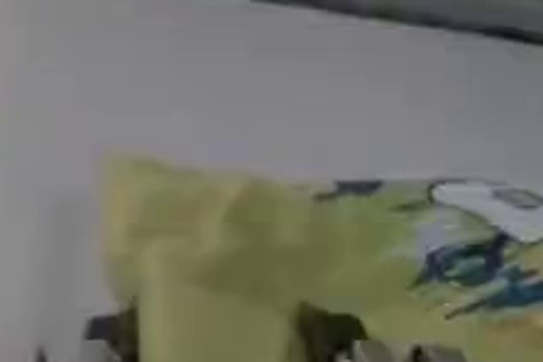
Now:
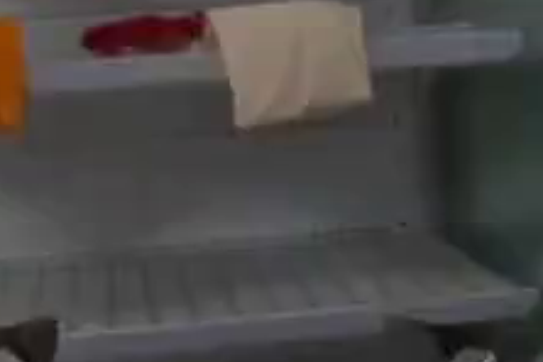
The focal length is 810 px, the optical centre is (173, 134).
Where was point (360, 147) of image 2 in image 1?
out of view
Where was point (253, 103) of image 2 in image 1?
out of view
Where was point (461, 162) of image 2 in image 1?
out of view
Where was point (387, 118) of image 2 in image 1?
out of view
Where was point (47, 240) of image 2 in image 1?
out of view
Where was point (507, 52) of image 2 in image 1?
out of view
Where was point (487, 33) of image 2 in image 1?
out of view
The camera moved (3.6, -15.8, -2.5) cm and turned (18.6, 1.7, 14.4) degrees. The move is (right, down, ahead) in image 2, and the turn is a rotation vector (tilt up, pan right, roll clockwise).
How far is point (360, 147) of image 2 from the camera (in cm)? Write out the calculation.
In image 1: out of view, so can't triangulate
Depth by eye ≈ 146.8 cm
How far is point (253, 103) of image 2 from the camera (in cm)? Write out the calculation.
In image 1: out of view, so can't triangulate
Depth by eye ≈ 105.9 cm
